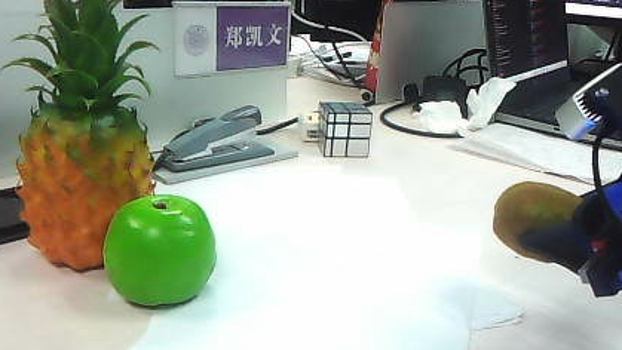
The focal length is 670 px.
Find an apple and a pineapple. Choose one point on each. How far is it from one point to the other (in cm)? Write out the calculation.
Apple: pixel (161, 238), depth ≈ 46.1 cm
Pineapple: pixel (85, 163), depth ≈ 48.6 cm
Gap in the image plane ≈ 8.0 cm
Depth gap = 48.6 − 46.1 = 2.5 cm
Straight-line distance = √(gap in the image plane² + depth gap²) = √(8.0² + 2.5²) = 8.4 cm
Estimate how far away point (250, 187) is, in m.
0.711
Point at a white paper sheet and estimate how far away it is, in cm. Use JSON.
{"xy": [318, 322], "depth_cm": 47.7}
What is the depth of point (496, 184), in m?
0.783
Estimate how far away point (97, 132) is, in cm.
48.9
